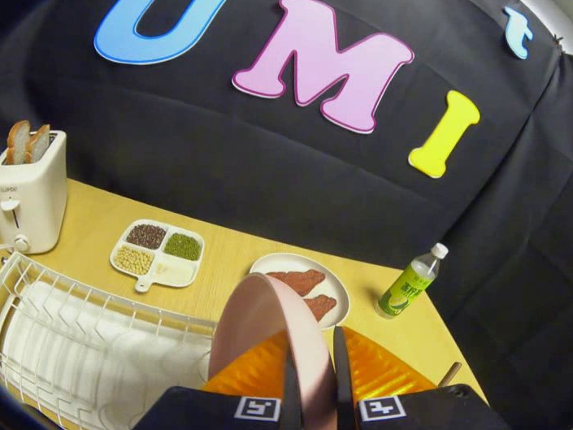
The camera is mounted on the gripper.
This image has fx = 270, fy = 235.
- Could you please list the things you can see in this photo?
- I can see a toaster with bread, a dish rack, a divided tray of beans and grains, a plate of meat, a bottle, a pink dish in a gripper, and colourful letters on a black cloth.
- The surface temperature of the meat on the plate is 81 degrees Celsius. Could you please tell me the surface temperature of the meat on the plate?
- The surface temperature of the meat is 81 degrees Celsius.
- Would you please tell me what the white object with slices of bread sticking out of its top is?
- It is a toaster.
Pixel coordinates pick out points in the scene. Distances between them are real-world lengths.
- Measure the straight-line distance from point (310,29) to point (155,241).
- 57.8cm.
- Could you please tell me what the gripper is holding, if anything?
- A pink dish
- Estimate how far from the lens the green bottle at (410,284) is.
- 43.5cm.
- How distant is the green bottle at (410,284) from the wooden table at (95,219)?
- 63.3cm.
